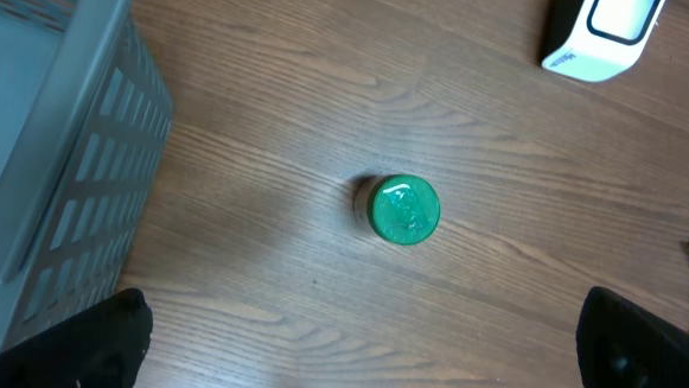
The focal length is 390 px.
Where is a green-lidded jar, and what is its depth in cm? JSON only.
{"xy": [396, 198], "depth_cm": 35.0}
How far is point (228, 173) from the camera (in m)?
0.412
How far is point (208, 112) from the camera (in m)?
0.411
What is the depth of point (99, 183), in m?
0.224
